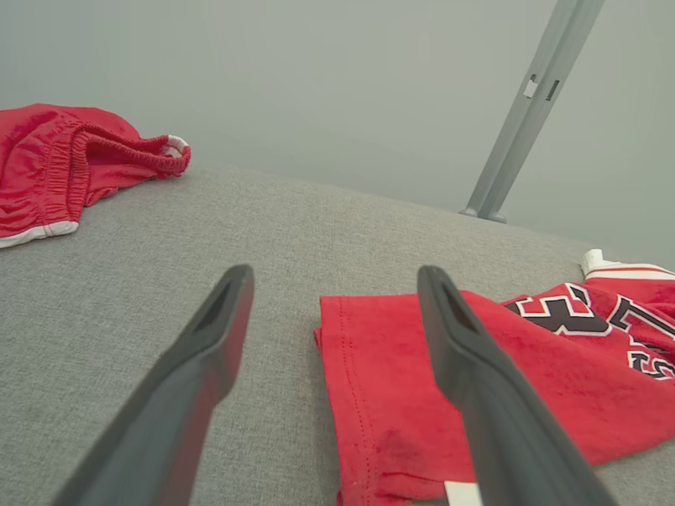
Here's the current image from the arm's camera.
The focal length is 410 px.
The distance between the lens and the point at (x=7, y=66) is 676mm.
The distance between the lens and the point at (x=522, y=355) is 253mm.
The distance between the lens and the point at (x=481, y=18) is 644mm.
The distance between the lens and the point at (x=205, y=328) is 83mm.
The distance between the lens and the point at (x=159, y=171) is 386mm.
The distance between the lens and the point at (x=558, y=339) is 262mm.
